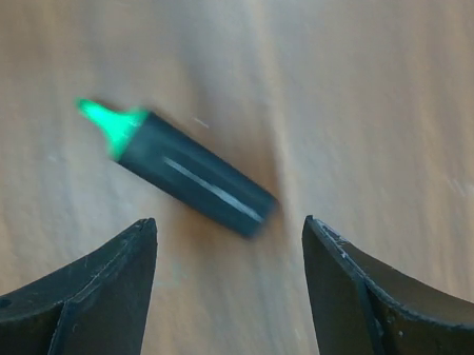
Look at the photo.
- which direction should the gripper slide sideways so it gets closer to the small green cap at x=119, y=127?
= left
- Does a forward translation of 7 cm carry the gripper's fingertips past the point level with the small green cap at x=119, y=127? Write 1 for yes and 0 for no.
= 1
